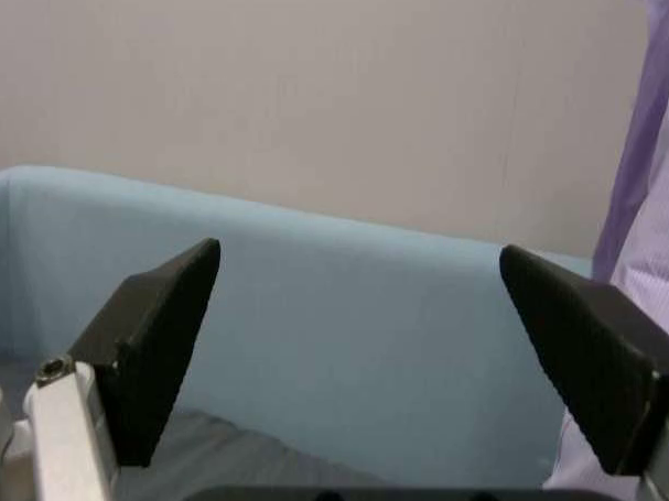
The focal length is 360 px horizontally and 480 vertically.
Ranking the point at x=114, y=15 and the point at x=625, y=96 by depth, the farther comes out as the point at x=114, y=15.
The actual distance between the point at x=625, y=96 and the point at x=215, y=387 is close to 899 millimetres.
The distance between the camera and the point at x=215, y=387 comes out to 783 millimetres.
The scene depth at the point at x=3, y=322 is 991 millimetres.
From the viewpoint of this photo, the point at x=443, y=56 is 703 millimetres away.
